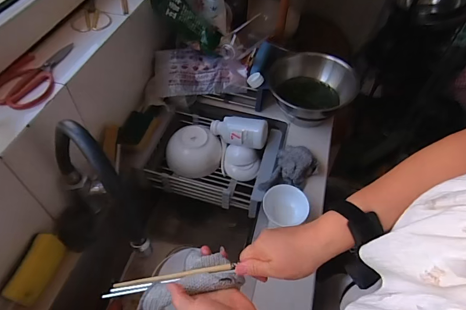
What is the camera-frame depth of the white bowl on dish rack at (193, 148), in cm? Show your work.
Opposite edges: (165, 152), (222, 152)
Actual span across the view: about 15.2 cm
Span in the image = 222 - 165 = 57 px
Focal length: about 330 px
Distance = focal length * actual span / span in the image = 330 * 15.2 / 57 = 88.0 cm
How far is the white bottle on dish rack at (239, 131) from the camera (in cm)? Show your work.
Opposite edges: (210, 124), (267, 136)
Actual span across the view: about 15.3 cm
Span in the image = sqrt((267 - 210)^2 + (136 - 124)^2) = 58 px
Distance = focal length * actual span / span in the image = 330 * 15.3 / 58 = 87.1 cm
